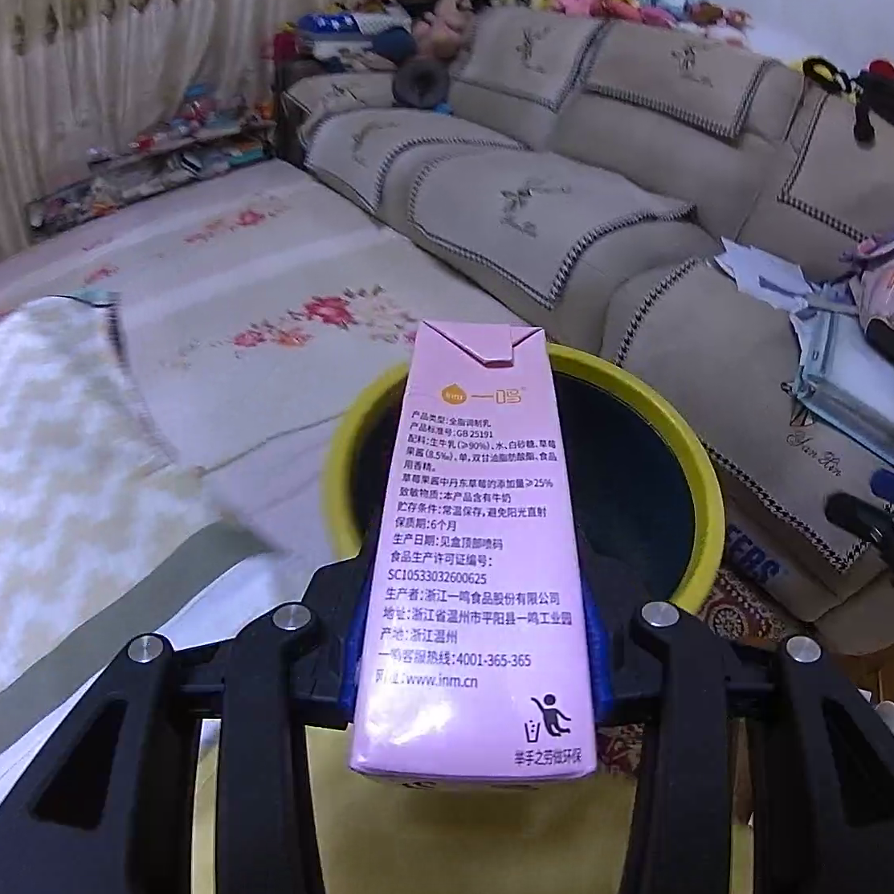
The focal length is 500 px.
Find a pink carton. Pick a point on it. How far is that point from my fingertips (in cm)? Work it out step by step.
Where the fingertips would meet: pixel (465, 532), depth ≈ 13.1 cm
Pink carton: pixel (473, 666), depth ≈ 7.3 cm
Ahead = object depth − fingertip depth = 7.3 − 13.1 = -5.8 cm
Right of the fingertips ≈ 0.1 cm
Down from the fingertips ≈ 0.8 cm
Distance = √(ahead² + right² + down²) = √((-5.8)² + 0.1² + 0.8²) = 5.9 cm
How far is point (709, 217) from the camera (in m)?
1.156
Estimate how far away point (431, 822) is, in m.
0.112
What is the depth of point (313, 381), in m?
0.969
